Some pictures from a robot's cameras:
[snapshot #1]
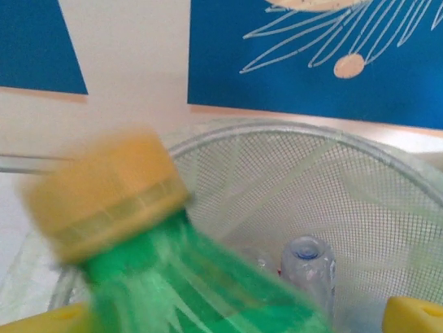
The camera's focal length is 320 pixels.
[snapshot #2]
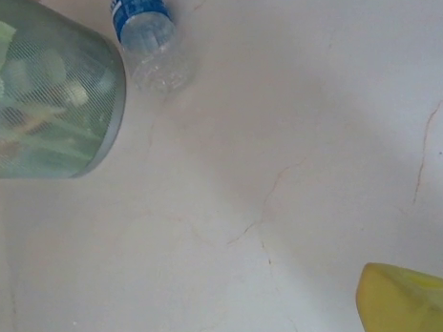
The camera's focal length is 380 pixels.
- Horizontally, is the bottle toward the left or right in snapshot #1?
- right
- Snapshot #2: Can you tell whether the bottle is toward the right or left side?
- left
